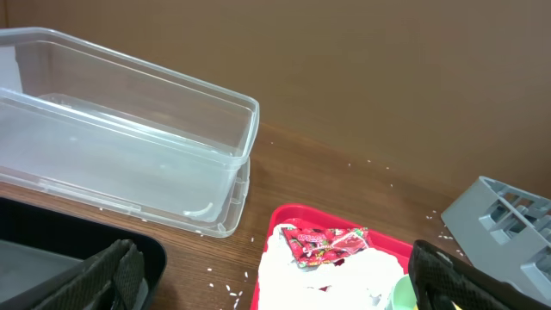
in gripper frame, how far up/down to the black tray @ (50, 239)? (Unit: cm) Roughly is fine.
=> down by 9
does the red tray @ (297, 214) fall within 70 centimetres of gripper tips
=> Yes.
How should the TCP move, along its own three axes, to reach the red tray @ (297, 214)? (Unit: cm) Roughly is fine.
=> right by 3, down by 17, forward by 24
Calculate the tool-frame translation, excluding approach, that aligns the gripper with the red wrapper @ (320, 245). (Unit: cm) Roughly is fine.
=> right by 5, down by 17
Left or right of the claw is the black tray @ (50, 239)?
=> left
